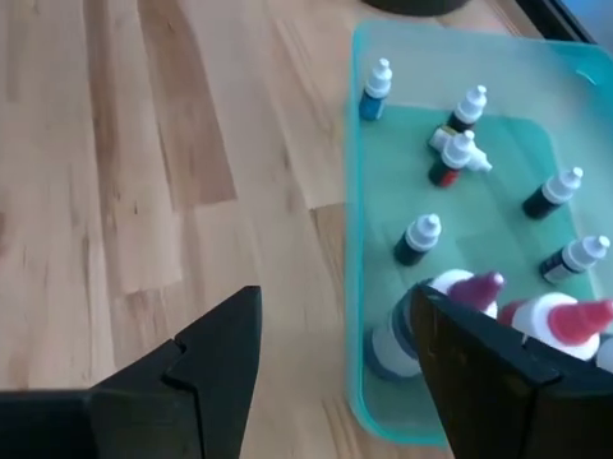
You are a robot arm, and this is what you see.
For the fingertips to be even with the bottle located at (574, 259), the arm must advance 13.3 cm.
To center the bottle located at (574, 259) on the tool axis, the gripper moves 15.4 cm right and 4.8 cm down.
